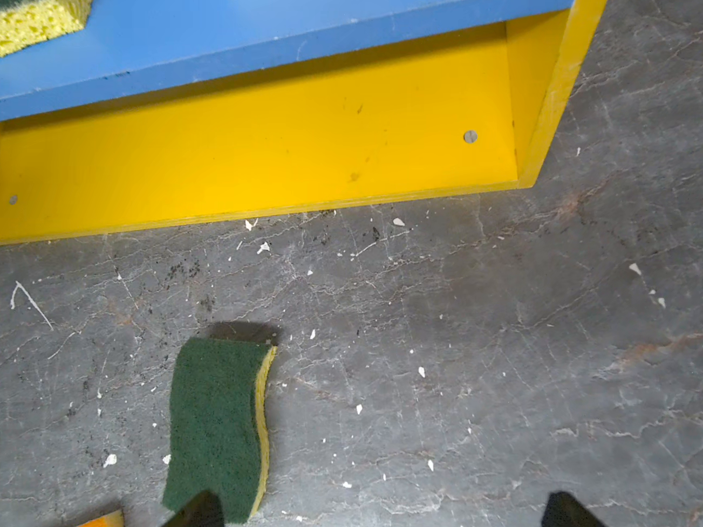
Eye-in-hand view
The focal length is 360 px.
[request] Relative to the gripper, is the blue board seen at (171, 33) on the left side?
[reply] Yes
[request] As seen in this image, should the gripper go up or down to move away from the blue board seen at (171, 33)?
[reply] Down
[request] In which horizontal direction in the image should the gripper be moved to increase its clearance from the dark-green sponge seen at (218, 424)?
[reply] Right
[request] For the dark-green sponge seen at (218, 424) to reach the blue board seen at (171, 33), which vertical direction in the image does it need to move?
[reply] Up
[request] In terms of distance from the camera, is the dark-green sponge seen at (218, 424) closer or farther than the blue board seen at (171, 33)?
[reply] Farther
